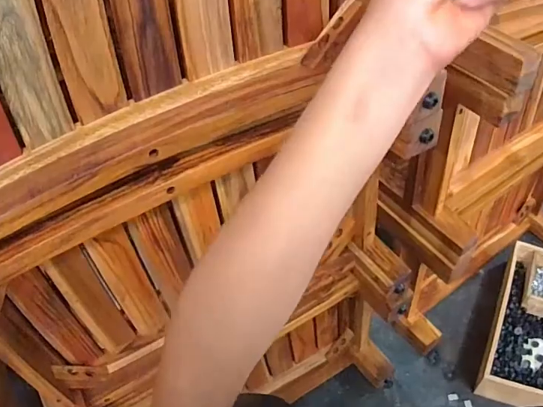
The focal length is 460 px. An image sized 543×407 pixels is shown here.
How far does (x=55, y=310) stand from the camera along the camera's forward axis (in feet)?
1.548

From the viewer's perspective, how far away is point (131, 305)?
52.2 cm

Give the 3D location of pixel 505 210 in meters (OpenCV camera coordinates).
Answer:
(0.538, 0.016, 0.968)

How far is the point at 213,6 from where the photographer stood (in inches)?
14.23

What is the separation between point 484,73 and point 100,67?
0.382 metres

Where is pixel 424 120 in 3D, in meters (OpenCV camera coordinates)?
(0.141, -0.078, 0.406)

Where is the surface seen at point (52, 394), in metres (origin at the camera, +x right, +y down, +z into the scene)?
(-0.273, 0.223, 0.475)

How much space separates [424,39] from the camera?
231 mm

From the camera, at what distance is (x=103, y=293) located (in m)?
0.494

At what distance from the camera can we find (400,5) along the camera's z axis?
0.226m

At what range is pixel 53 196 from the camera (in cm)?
33.3

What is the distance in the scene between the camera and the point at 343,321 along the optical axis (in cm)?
81.2

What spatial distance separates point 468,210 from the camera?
2.416 feet
